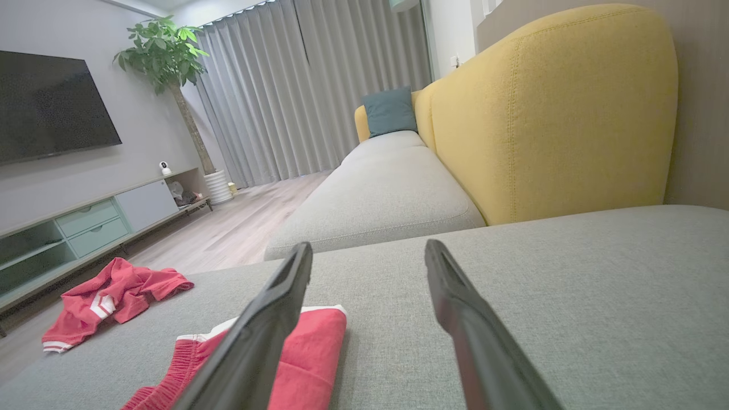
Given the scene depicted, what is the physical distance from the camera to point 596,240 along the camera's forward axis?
13.41 inches

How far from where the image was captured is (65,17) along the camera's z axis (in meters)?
2.15

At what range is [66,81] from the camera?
2057 millimetres

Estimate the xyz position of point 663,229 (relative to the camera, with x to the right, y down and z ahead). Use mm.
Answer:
(372, 2, 335)

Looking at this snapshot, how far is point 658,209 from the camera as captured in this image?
0.41 m

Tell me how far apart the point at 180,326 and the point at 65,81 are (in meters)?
2.98

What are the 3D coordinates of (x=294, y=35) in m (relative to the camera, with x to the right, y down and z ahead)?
(-0.851, -2.325, 3.351)

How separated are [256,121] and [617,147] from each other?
13.229 ft

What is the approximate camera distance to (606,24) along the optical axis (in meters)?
0.42

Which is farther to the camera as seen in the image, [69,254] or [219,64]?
[219,64]

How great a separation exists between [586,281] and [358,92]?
12.139ft

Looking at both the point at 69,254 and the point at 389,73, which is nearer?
the point at 69,254

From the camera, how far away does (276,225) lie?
2047 mm

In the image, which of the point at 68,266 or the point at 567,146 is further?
the point at 68,266

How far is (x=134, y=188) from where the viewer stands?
7.324 feet

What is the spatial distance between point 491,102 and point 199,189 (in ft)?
10.83

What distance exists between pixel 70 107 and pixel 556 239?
321.5 cm

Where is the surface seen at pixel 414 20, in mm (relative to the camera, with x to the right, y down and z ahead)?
(571, -2383, 3173)

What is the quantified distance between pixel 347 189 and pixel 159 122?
3.15 metres

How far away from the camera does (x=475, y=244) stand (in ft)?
1.31

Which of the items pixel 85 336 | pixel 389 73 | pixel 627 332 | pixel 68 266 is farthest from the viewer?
pixel 389 73

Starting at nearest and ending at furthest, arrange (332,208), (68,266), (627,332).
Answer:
1. (627,332)
2. (332,208)
3. (68,266)

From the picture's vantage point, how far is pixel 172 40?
2.75 m
